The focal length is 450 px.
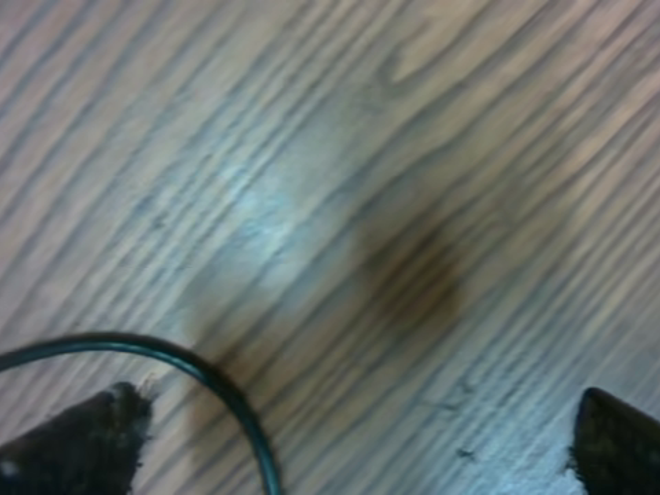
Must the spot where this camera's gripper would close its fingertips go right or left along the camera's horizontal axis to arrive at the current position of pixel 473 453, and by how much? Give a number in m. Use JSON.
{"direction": "right", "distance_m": 0.038}

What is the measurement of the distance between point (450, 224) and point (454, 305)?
1.00 inches

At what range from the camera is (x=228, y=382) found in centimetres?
14.2

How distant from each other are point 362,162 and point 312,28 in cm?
4.3

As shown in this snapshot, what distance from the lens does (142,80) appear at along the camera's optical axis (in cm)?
13.9

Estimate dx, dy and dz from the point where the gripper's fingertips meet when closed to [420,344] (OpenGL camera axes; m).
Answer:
(0.021, 0.004, -0.043)

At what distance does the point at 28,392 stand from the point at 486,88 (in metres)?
0.171

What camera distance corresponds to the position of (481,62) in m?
0.133

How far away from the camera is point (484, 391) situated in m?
0.137

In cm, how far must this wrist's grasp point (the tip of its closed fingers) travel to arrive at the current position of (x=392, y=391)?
4.8

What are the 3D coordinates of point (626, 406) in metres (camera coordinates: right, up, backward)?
(0.055, -0.029, -0.078)

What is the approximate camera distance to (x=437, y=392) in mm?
138

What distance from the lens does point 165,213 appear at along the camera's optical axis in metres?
0.141

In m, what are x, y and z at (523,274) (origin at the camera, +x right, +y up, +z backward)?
(0.061, -0.008, -0.135)

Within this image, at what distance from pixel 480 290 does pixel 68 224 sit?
0.423 ft

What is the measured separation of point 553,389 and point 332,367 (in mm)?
71

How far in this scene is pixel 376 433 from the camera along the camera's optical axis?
0.140 meters

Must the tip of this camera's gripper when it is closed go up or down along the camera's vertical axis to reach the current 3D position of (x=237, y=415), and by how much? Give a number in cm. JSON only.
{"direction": "down", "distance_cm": 1.8}

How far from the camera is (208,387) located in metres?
0.142

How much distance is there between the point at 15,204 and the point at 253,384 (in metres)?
0.091

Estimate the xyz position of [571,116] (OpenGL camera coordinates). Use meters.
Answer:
(0.075, 0.041, -0.132)

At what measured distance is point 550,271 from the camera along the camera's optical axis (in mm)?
134
